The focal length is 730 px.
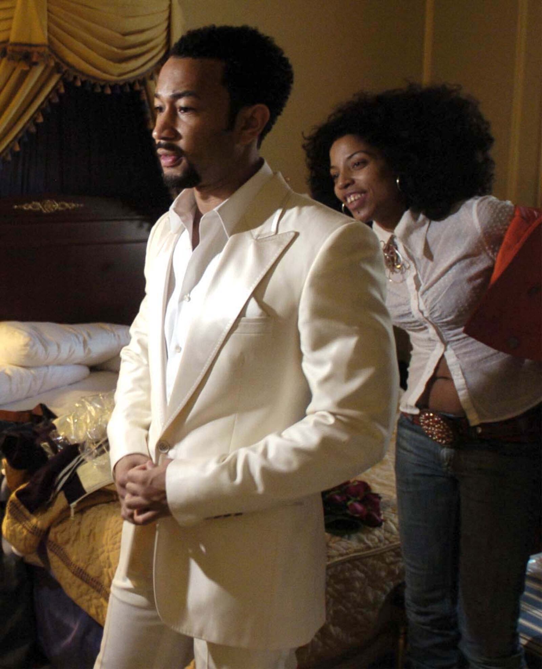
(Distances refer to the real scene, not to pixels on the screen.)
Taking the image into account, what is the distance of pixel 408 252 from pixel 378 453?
62 cm

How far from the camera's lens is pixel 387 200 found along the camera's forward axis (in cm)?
173

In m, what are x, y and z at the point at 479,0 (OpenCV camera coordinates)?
(1.10, -1.76, 3.87)

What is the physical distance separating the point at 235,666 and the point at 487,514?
23.6 inches

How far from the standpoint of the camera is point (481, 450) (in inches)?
58.5

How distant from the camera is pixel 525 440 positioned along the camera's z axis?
1491 millimetres

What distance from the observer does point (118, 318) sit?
345 cm

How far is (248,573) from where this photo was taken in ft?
3.82

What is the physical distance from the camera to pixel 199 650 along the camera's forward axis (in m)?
1.22

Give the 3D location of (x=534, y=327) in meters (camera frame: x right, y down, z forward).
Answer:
(0.52, -0.01, 1.45)

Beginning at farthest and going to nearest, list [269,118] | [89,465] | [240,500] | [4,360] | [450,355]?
[4,360] → [89,465] → [450,355] → [269,118] → [240,500]

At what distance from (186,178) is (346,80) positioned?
10.1 feet

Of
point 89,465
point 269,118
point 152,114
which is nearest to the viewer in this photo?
point 269,118

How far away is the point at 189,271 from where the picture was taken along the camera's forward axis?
125cm

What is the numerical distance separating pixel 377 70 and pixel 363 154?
2.62 m

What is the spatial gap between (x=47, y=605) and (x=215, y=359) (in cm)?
140

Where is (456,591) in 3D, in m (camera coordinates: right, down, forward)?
(0.41, 0.57, 1.62)

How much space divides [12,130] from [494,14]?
8.21ft

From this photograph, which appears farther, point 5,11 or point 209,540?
point 5,11

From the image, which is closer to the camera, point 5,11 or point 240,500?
point 240,500

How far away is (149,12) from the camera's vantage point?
10.4 ft

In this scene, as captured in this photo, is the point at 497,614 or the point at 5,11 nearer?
the point at 497,614

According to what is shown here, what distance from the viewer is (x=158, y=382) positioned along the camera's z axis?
127 centimetres
